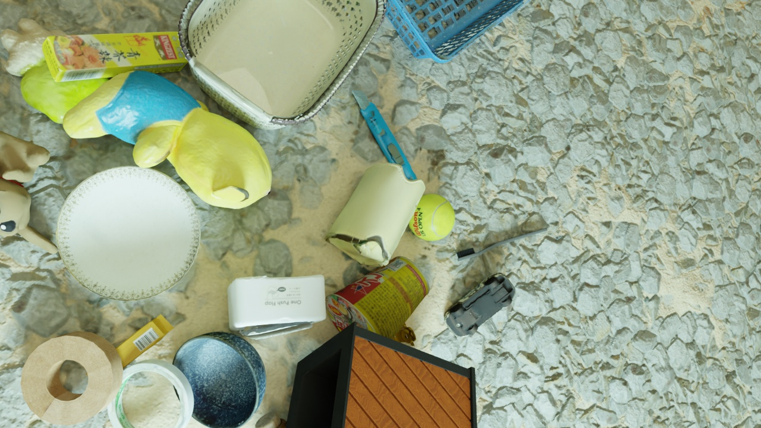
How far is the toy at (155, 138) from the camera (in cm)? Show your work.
Opposite edges: (80, 101), (270, 192)
Real size ~ 23.6 cm
Size in pixels = sqrt((270 - 80)**2 + (192 - 101)**2) = 211 px
Focal length ~ 550 px
Distance from the camera = focal length * real size / size in pixels = 550 * 23.6 / 211 = 61.5 cm
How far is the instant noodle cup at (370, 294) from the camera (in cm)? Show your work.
Opposite edges: (327, 296), (425, 296)
Real size ~ 12.8 cm
Size in pixels = 425 - 327 = 98 px
Distance from the camera = focal length * real size / size in pixels = 550 * 12.8 / 98 = 71.8 cm
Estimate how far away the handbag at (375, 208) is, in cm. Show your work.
Opposite edges: (402, 168), (347, 255)
Real size ~ 13.3 cm
Size in pixels = sqrt((402 - 347)**2 + (255 - 168)**2) = 103 px
Distance from the camera = focal length * real size / size in pixels = 550 * 13.3 / 103 = 71.0 cm
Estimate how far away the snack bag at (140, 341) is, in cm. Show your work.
Opposite edges: (120, 358), (168, 321)
Real size ~ 6.9 cm
Size in pixels = sqrt((168 - 120)**2 + (358 - 321)**2) = 61 px
Distance from the camera = focal length * real size / size in pixels = 550 * 6.9 / 61 = 62.2 cm
